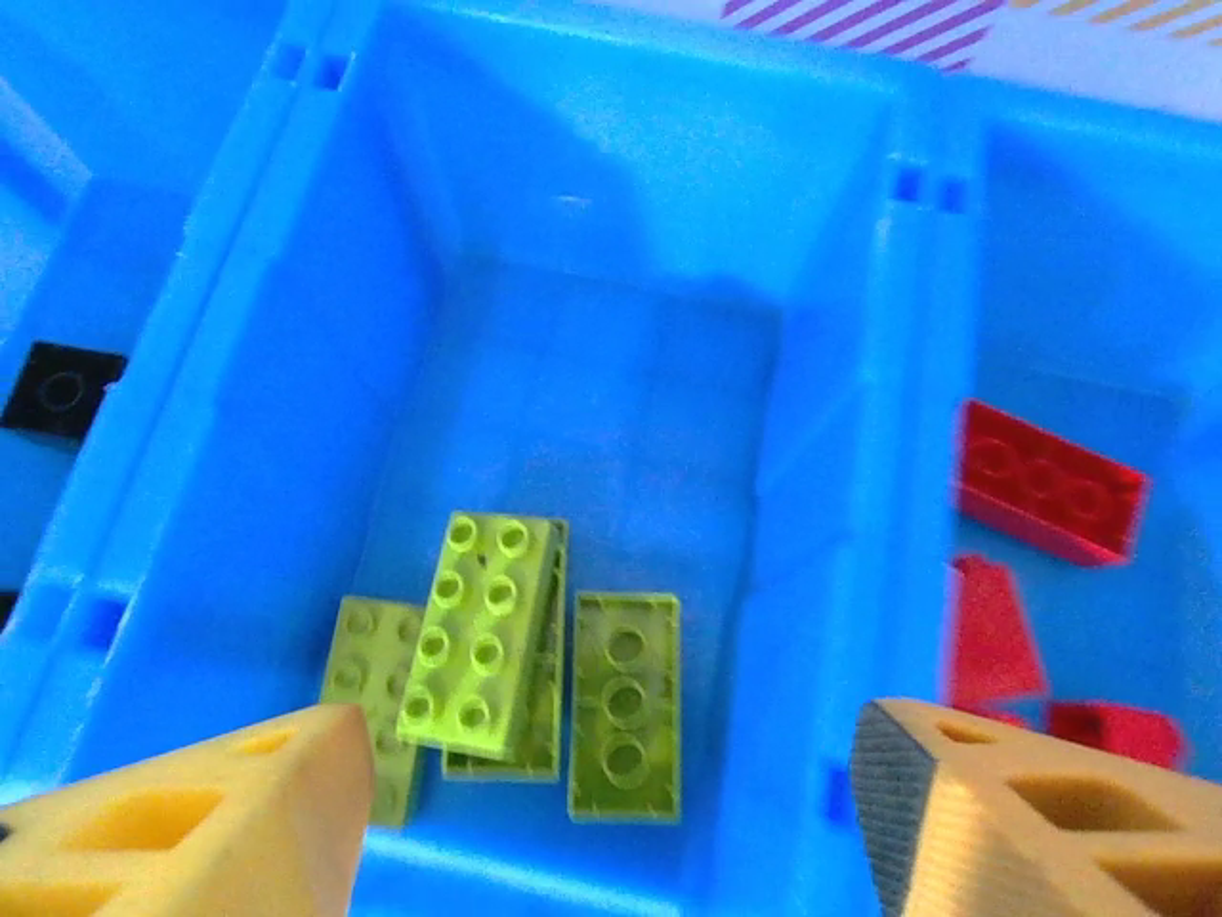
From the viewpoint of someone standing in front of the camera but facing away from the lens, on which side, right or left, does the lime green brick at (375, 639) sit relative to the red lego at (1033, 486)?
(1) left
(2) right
(1) left
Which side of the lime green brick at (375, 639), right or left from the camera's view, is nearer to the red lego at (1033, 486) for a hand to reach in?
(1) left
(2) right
(2) right
